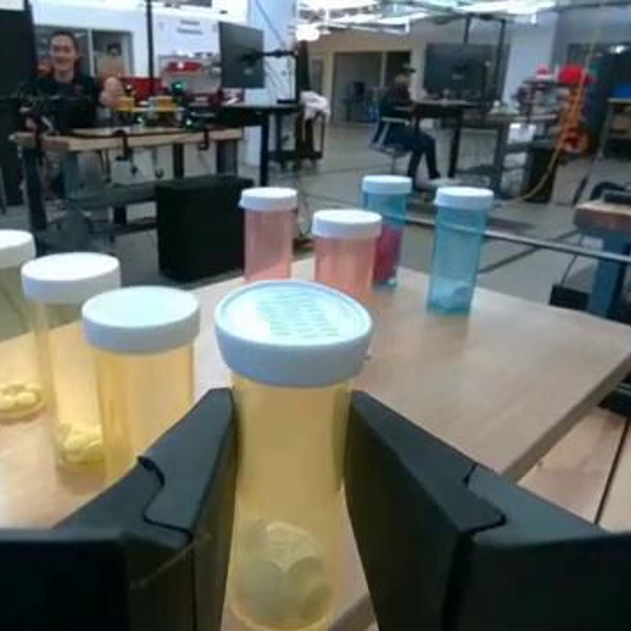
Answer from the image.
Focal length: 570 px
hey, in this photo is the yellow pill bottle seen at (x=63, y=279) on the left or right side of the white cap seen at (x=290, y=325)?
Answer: left
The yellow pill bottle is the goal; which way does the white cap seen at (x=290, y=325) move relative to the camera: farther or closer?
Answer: farther
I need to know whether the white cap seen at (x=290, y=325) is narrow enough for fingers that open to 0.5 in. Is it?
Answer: No.
